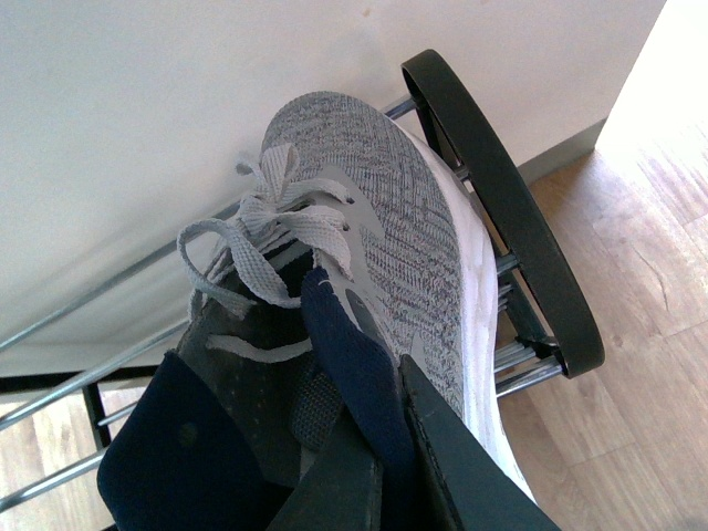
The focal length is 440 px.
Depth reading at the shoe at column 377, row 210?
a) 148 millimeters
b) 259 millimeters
a)
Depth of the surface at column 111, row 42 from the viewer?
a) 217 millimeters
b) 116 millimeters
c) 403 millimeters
a)
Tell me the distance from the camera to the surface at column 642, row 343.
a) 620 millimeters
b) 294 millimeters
a)
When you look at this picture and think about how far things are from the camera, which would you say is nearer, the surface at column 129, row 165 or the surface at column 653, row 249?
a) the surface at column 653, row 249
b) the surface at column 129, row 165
b)
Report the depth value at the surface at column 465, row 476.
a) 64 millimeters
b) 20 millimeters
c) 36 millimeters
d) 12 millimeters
a)
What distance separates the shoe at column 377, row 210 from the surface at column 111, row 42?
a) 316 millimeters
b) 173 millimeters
b)
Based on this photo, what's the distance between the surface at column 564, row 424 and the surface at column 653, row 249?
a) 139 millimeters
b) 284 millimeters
b)
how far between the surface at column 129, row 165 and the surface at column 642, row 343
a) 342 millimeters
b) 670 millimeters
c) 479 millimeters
b)
